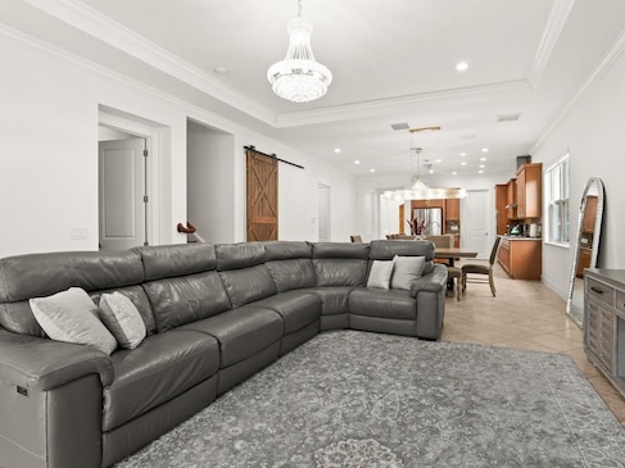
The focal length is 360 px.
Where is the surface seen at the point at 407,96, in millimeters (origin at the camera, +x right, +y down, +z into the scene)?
(1446, -2076, 5235)

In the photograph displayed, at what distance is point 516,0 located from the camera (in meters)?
2.95

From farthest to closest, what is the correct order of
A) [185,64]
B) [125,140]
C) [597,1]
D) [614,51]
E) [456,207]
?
[456,207], [125,140], [185,64], [614,51], [597,1]

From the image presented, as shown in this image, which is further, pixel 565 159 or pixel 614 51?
pixel 565 159

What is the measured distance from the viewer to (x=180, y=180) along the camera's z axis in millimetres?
5139

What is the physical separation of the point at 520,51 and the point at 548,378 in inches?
135

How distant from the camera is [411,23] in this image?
3.36m

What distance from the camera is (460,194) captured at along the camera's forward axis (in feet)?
26.7

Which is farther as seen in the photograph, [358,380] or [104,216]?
[104,216]

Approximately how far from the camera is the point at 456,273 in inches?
210

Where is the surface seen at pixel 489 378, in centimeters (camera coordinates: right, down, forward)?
(134, 109, 263)

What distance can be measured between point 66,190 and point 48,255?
6.14 feet

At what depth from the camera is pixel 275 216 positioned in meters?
7.53

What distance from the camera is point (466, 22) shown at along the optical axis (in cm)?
331

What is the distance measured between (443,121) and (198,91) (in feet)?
12.7

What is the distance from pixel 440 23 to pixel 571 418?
3.42 m

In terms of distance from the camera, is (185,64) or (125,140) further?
(125,140)

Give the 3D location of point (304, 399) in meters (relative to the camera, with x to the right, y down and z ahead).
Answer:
(-0.04, 1.09, 2.40)

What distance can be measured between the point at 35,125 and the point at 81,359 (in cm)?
298

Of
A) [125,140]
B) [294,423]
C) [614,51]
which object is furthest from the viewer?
[125,140]

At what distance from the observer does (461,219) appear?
38.9ft

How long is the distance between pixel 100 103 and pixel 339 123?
11.4 feet

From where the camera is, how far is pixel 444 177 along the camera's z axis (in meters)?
12.0
